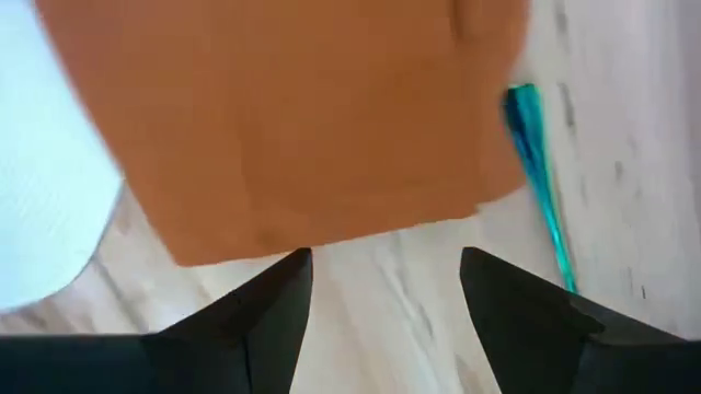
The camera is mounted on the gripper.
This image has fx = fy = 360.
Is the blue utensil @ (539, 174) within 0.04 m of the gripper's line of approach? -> no
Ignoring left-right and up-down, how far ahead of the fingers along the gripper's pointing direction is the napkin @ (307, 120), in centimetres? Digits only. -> 8.9
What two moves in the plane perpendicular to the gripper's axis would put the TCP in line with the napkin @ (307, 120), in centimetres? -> left 3.4; up 2.9
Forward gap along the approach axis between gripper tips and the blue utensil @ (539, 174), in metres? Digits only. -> 0.074
